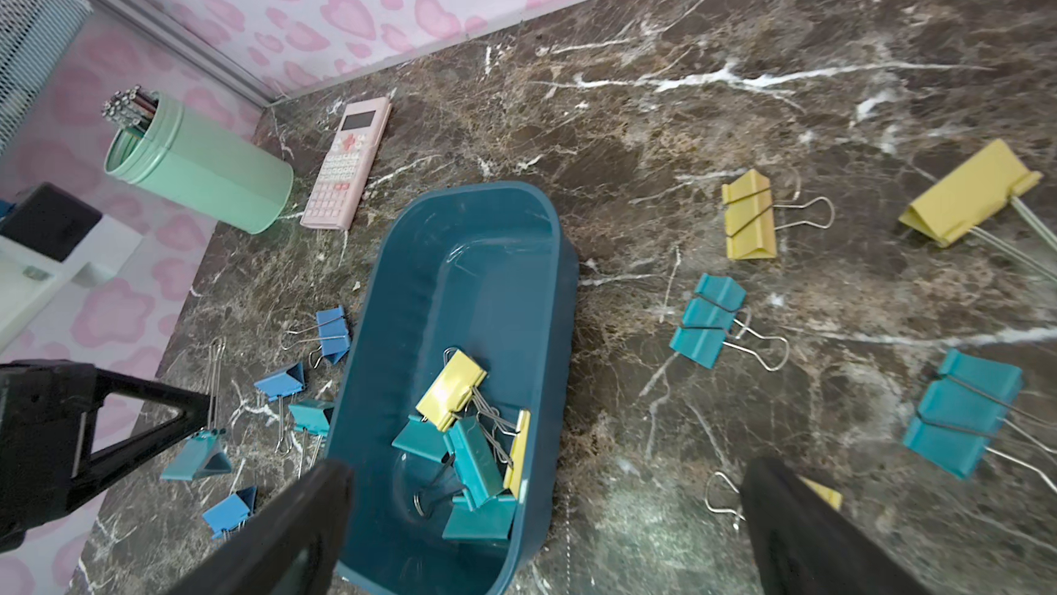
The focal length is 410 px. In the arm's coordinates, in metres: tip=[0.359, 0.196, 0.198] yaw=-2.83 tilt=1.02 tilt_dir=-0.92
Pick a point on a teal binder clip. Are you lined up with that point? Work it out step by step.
Teal binder clip: pixel (966, 404)
Spot straight below the gripper: (687, 479)
Error right in the image ≈ 0.131 m
Error up in the image ≈ 0.030 m
Image right, in the arm's axes = (cos(yaw), sin(yaw)) = (cos(-2.83), sin(-2.83)) = (-0.952, -0.307)
Image up, in the arm's axes = (-sin(yaw), cos(yaw)) = (0.307, -0.952)
Move = error right · image right + error up · image up = 0.131 · (-0.952, -0.307) + 0.030 · (0.307, -0.952) = (-0.116, -0.069) m
Target = tip + move = (0.359, 0.196) + (-0.116, -0.069) = (0.243, 0.127) m
Length of the move = √((-0.116)² + (-0.069)²) = 0.135 m
Lined up (within 0.02 m)? 0.135 ≥ 0.02, so no
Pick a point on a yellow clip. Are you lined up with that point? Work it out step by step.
Yellow clip: pixel (970, 195)
Spot straight below the gripper: (687, 479)
Error right in the image ≈ 0.163 m
Error up in the image ≈ 0.124 m
Image right, in the arm's axes = (cos(yaw), sin(yaw)) = (cos(-2.83), sin(-2.83)) = (-0.952, -0.307)
Image up, in the arm's axes = (-sin(yaw), cos(yaw)) = (0.307, -0.952)
Move = error right · image right + error up · image up = 0.163 · (-0.952, -0.307) + 0.124 · (0.307, -0.952) = (-0.117, -0.168) m
Target = tip + move = (0.359, 0.196) + (-0.117, -0.168) = (0.242, 0.028) m
Length of the move = √((-0.117)² + (-0.168)²) = 0.205 m
Lined up (within 0.02 m)? 0.205 ≥ 0.02, so no
